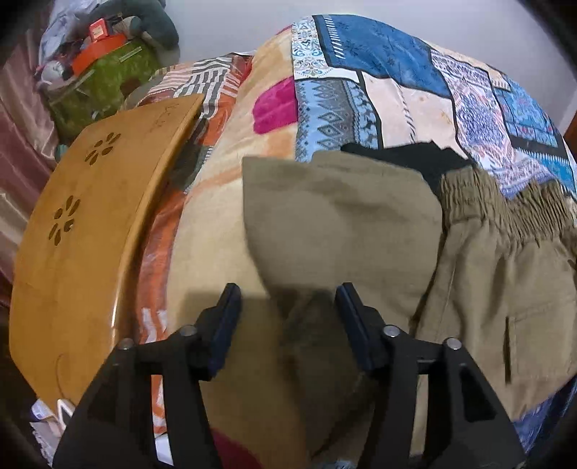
Judging by depth only, is point (352, 281) nearer to the viewer than point (110, 267)?

Yes.

Find a beige-orange blanket and give the pixel.

(223, 173)

Is point (248, 267) or point (367, 335) the nearer one? Tell me briefly.

Point (367, 335) is in front.

